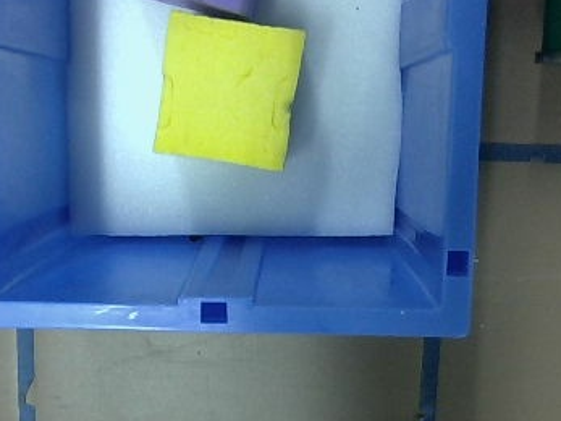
Q: point [46, 357] further from lens than point [214, 13]
A: yes
Q: How far is point [435, 93] from where the picture was taken?
A: 12.2 in
Q: Pick the nearer of point [464, 345] and point [23, 94].
A: point [23, 94]
Q: Let me know the depth of point [556, 329].
A: 17.2 in
